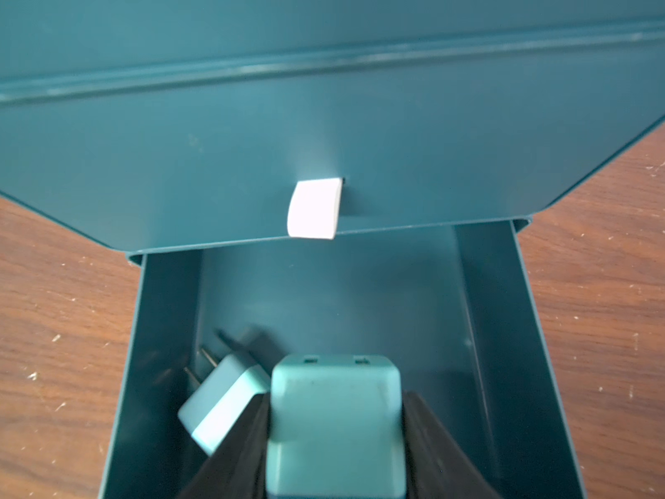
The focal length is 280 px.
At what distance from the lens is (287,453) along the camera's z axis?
0.245ft

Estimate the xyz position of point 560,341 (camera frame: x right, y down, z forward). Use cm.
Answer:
(14.8, 5.6, 19.0)

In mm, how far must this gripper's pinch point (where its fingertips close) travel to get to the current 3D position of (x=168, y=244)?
88

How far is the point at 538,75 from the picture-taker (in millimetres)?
63

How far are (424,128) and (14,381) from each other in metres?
0.278

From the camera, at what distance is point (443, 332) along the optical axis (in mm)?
187

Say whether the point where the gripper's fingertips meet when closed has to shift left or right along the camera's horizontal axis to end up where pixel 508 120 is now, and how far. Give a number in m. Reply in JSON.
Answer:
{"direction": "right", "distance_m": 0.050}

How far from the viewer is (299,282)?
7.75 inches

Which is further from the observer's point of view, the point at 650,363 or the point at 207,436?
the point at 650,363

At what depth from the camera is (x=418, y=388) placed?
17.6cm

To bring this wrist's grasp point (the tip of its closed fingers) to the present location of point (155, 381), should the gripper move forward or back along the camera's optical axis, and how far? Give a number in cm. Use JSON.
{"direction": "forward", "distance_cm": 4.4}

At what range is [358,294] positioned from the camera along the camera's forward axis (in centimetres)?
19.4

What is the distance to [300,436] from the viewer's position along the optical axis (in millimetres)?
76

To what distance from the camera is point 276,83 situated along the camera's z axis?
5.7cm

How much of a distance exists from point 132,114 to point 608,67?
0.103m

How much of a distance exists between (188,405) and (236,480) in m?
0.104

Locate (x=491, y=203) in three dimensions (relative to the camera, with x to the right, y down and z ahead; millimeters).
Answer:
(64, -17, 116)

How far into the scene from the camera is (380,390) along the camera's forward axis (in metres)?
0.078

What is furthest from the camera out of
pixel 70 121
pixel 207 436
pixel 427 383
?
pixel 427 383

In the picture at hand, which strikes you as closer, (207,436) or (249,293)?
(207,436)

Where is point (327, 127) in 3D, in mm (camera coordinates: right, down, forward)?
(-1, -28, 70)

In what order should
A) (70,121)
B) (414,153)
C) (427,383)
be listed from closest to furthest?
1. (70,121)
2. (414,153)
3. (427,383)

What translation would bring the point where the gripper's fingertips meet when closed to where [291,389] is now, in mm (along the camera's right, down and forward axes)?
(-8, -14, -16)

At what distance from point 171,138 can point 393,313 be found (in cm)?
16.2

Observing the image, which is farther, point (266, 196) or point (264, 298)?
point (264, 298)

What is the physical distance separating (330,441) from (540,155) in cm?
10.1

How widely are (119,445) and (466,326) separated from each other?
0.195m
